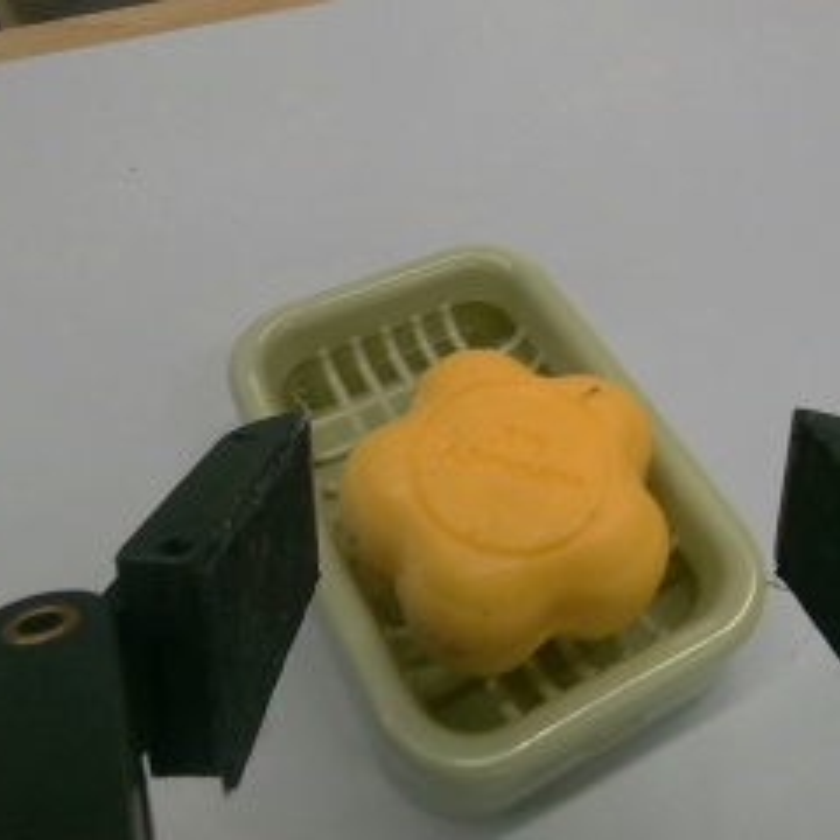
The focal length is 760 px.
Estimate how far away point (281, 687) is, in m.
0.166
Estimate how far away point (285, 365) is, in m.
0.187
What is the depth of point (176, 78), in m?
0.299
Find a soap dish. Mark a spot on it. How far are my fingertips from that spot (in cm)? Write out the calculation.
Where the fingertips would meet: pixel (538, 463), depth ≈ 11.2 cm
Soap dish: pixel (481, 740), depth ≈ 13.4 cm
Ahead = object depth − fingertip depth = 13.4 − 11.2 = 2.2 cm
Right of the fingertips ≈ -0.8 cm
Down from the fingertips ≈ 5.0 cm
Total distance = √(ahead² + right² + down²) = √(2.2² + (-0.8)² + 5.0²) = 5.5 cm
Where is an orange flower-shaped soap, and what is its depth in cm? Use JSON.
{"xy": [502, 516], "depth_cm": 13.2}
